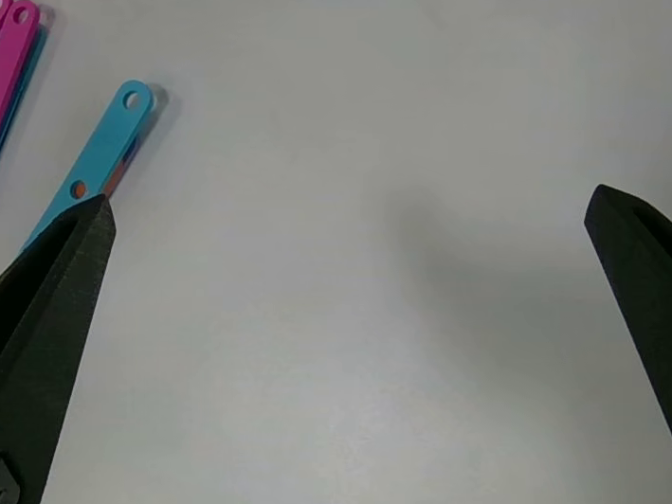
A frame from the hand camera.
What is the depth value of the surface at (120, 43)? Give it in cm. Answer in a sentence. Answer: The depth of the surface at (120, 43) is 31 cm.
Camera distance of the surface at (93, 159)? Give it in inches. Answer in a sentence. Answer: Seen from the camera, the surface at (93, 159) lies at a depth of 11 in.
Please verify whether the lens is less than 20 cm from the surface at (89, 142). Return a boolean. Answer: false
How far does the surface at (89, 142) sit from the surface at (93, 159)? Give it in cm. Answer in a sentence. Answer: A straight line from the surface at (93, 159) to the surface at (89, 142) would be 1 cm long.
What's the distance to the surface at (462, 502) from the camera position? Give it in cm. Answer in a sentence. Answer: Relative to the camera, the surface at (462, 502) sits at a depth of 24 cm.
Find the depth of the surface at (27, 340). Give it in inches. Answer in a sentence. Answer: From the lens, the surface at (27, 340) is about 3 in away.
